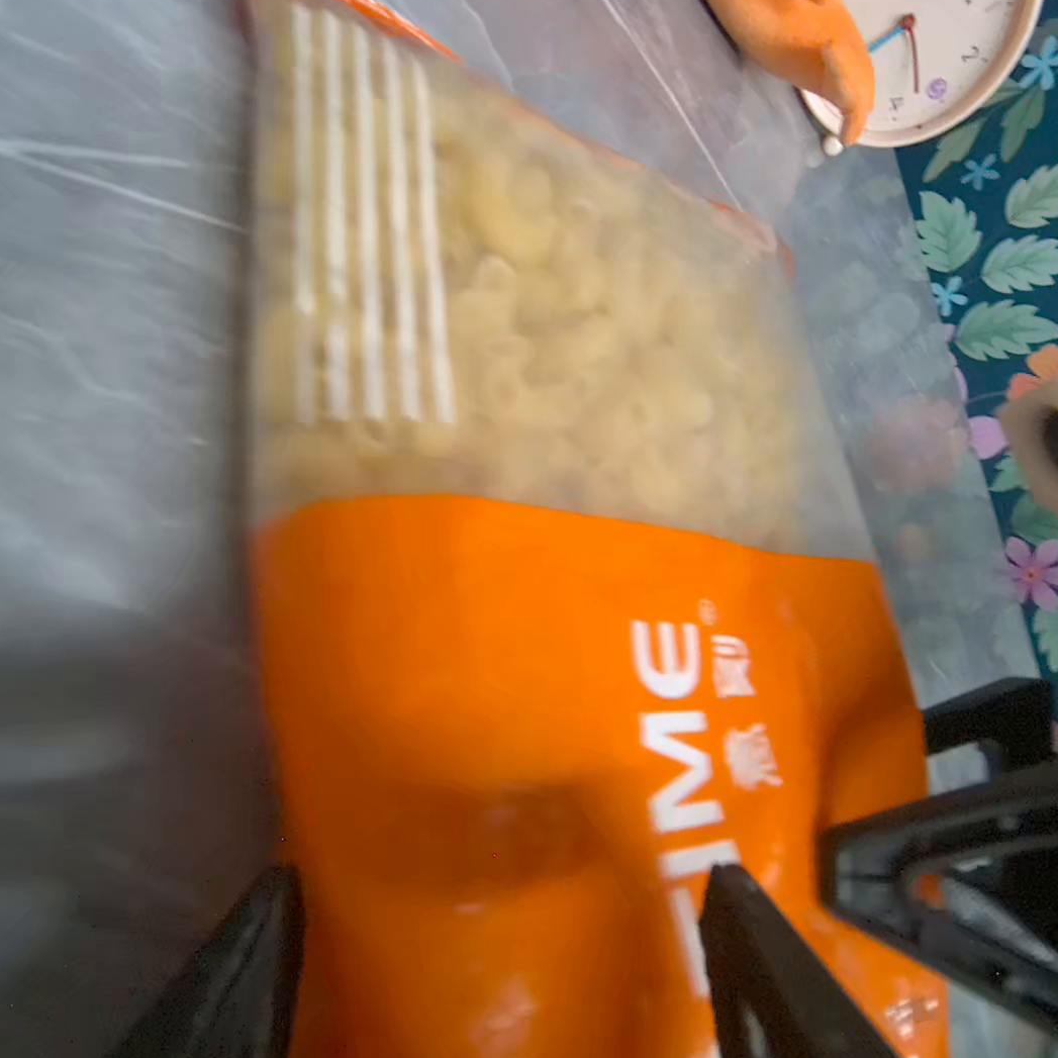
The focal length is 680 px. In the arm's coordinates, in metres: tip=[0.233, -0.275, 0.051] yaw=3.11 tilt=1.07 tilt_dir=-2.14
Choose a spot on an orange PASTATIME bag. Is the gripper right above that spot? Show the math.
Orange PASTATIME bag: pixel (579, 644)
Going straight down, the gripper lands at: (504, 910)
Offset right in the picture: about 0.011 m
Offset up in the picture: about 0.035 m
Picture right, in the arm's axes = (cos(yaw), sin(yaw)) = (cos(3.11), sin(3.11)) = (-1.000, 0.032)
Picture up, in the arm's axes = (-sin(yaw), cos(yaw)) = (-0.032, -1.000)
Move = offset right * picture right + offset up * picture up = 0.011 * (-1.000, 0.032) + 0.035 * (-0.032, -1.000) = (-0.012, -0.035) m
Target = tip + move = (0.233, -0.275) + (-0.012, -0.035) = (0.221, -0.310) m
Length of the move = sqrt((-0.012)^2 + (-0.035)^2) = 0.037 m
Lined up (within 0.02 m)? 0.037 >= 0.02, so no
